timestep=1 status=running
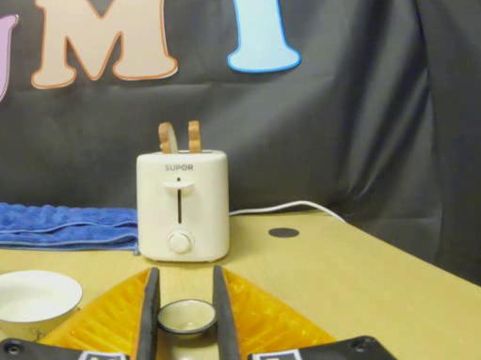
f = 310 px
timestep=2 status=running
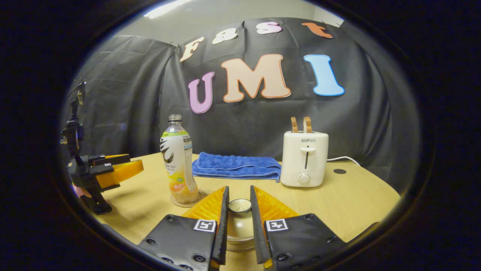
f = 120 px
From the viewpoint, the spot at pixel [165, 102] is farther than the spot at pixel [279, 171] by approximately 45.1 centimeters.
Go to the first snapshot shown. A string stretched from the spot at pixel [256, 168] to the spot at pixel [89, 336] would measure 66.8 centimeters.
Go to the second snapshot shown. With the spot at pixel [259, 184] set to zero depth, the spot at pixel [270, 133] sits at 29.9 centimeters.
